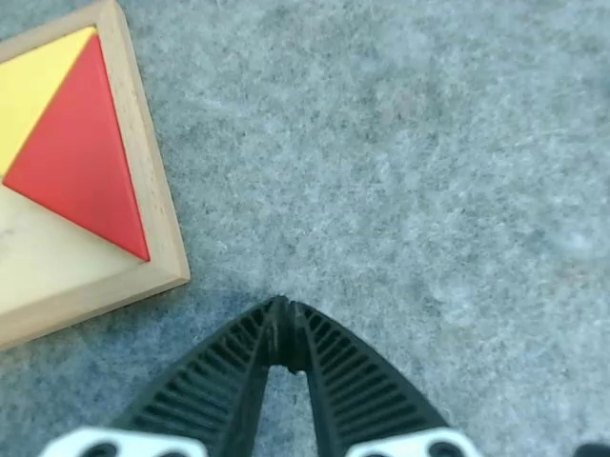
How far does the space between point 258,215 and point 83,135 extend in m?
0.071

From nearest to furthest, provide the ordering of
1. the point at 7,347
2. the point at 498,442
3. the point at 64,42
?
1. the point at 498,442
2. the point at 7,347
3. the point at 64,42

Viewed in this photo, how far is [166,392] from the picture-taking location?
0.087 metres

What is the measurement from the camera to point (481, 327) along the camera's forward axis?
0.133 metres

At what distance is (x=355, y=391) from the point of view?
9.0cm

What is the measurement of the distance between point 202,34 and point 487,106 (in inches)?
4.41

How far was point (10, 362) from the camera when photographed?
153 mm

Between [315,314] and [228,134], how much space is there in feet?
0.260

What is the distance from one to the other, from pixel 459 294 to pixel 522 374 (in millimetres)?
29

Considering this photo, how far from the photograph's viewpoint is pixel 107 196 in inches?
5.92

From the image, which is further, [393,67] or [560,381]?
[393,67]

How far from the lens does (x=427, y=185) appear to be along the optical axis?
0.145 meters

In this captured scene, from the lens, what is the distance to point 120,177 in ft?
0.496

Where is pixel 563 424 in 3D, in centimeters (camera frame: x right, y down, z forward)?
(7.1, 5.6, 12.4)

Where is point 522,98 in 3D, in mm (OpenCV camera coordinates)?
(70, -44, 146)

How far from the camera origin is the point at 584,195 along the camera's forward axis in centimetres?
13.7

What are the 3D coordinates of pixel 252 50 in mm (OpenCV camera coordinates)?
(-25, -69, 166)

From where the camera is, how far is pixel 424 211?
0.143m

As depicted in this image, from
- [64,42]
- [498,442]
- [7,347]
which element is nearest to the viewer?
[498,442]

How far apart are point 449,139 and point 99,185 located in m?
0.123

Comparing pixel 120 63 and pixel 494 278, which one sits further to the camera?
pixel 120 63

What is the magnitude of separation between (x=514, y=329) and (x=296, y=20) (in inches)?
5.31

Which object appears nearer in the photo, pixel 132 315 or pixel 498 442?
pixel 498 442
